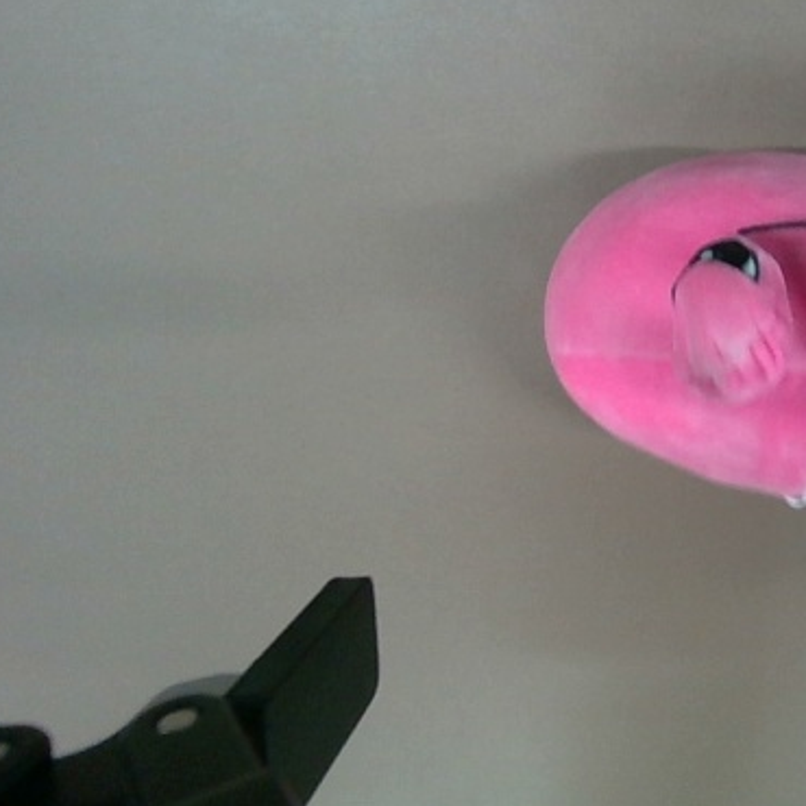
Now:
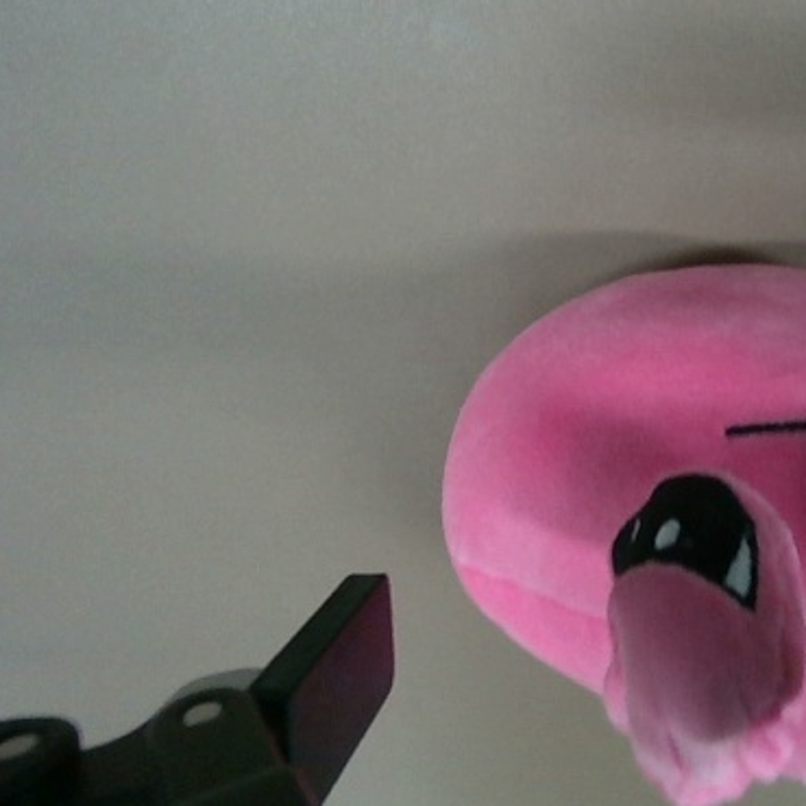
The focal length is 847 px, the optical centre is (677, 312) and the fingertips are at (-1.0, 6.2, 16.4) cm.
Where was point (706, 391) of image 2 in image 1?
[724, 209]
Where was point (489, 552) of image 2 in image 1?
[583, 338]
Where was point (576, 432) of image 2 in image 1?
[640, 245]
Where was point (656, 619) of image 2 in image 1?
[701, 289]
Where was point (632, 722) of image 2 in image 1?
[691, 349]
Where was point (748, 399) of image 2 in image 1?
[751, 211]
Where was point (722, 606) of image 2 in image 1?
[740, 279]
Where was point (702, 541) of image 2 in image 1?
[727, 254]
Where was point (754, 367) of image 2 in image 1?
[754, 193]
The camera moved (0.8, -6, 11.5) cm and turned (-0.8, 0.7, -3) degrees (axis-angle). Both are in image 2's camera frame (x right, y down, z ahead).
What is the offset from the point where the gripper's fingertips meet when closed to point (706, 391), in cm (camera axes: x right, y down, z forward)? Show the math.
Same point in image 1: (724, 209)
Lens distortion: small
With the camera's turn undone = (724, 209) rotated by (0.8, -0.7, 3) degrees = (719, 199)
Parallax in y = 199 - 391 = -192 px
Pixels from centre = 199 - 312 = -113 px
Depth = (focal length * move down - pixels from centre * move ahead) / parallax = (847 * (-6) - (-113) * 11.5) / (-192) = (-5082 - (-1299.5)) / (-192) = -3782.5 / (-192) = 19.7 cm
Right of the camera = (x - centre x) * depth / focal length = (706 - 677) * 19.7 / 847 = 0.7 cm
Down from the camera = (y - centre y) * depth / focal length = (391 - 312) * 19.7 / 847 = 1.8 cm
Offset = (right, down, depth) - fingertips = (0.7, 1.8, 19.7) - (-1.0, 6.2, 16.4) = (1.7, -4.4, 3.3) cm
Between the fingers? no
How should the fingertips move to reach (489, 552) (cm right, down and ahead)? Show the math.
Same point in image 1: (583, 338)
Lens distortion: small
With the camera's turn undone = (583, 338) rotated by (0.8, -0.7, 3) degrees = (572, 321)
Parallax in y = 321 - 552 = -231 px
Pixels from centre = 321 - 312 = 9 px
Depth = (focal length * move down - pixels from centre * move ahead) / parallax = (847 * (-6) - 9 * 11.5) / (-231) = (-5082 - 103.5) / (-231) = -5185.5 / (-231) = 22.4 cm
Right of the camera = (x - centre x) * depth / focal length = (489 - 677) * 22.4 / 847 = -5.0 cm
Down from the camera = (y - centre y) * depth / focal length = (552 - 312) * 22.4 / 847 = 6.3 cm
Offset = (right, down, depth) - fingertips = (-5.0, 6.3, 22.4) - (-1.0, 6.2, 16.4) = (-4.0, 0.1, 6.0) cm
Between the fingers? no
